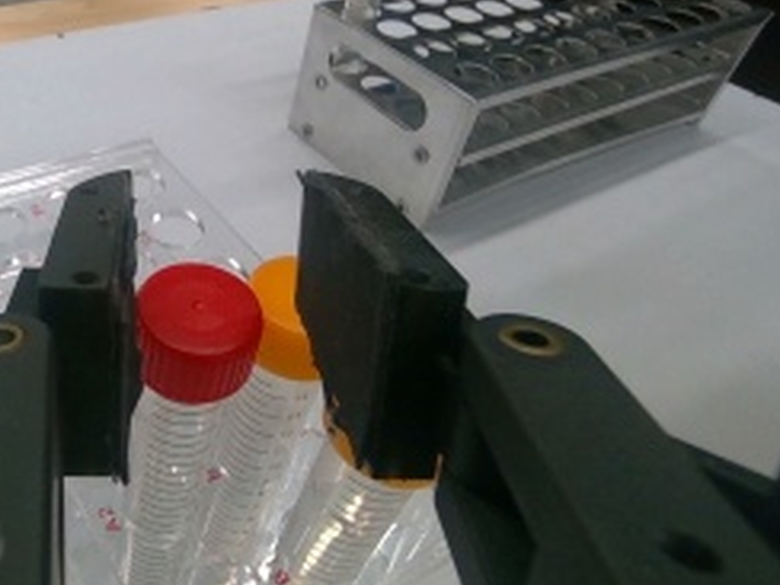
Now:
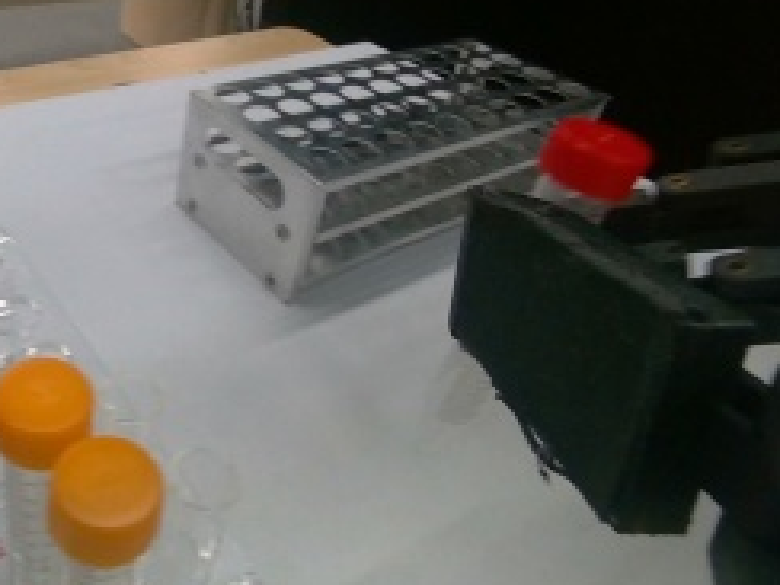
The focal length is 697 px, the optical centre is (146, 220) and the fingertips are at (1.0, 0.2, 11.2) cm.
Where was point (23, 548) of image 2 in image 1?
[236, 469]
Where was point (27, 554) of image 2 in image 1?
[239, 475]
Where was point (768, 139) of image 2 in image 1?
out of view
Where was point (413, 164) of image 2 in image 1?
[569, 82]
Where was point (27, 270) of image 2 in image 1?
[178, 181]
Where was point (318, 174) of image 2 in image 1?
[470, 90]
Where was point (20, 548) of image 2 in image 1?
[232, 469]
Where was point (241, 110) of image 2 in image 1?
[374, 24]
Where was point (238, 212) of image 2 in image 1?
[366, 135]
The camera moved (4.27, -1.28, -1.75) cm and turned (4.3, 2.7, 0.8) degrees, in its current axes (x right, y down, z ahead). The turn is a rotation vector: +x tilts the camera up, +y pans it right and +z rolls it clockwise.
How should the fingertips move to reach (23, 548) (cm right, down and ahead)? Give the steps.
Match in image 1: (236, 469)
Lens distortion: small
Corrected for the turn = (236, 469) rotated by (-4.3, -2.7, -0.8) degrees = (209, 527)
Parallax in x = 209 - 23 = 186 px
Pixels from centre = 209 - 146 = 63 px
Depth = (focal length × move right - pixels from centre × move ahead) / parallax = (697 × 4.27 - 63 × (-1.75)) / 186 = (2976.19 - (-110.25)) / 186 = 3086.44 / 186 = 16.6 cm
Right of the camera = (x - centre x) × depth / focal length = (23 - 146) × 16.6 / 697 = -2.9 cm
Down from the camera = (y - centre y) × depth / focal length = (548 - 220) × 16.6 / 697 = 7.8 cm
Offset = (right, down, depth) - fingertips = (-2.9, 7.8, 16.6) - (1.0, 0.2, 11.2) = (-3.9, 7.6, 5.4) cm
Would the fingertips close on that exact spot? no
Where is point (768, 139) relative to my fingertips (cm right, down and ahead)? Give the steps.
Match in image 1: out of view, so can't triangulate
Depth ≈ 18.4 cm
Right of the camera ≈ 16.6 cm
Down from the camera ≈ -2.2 cm
Offset = (right, down, depth) - fingertips = (16.6, -2.2, 18.4) - (1.0, 0.2, 11.2) = (15.6, -2.4, 7.2) cm
Would the fingertips close on that exact spot? no
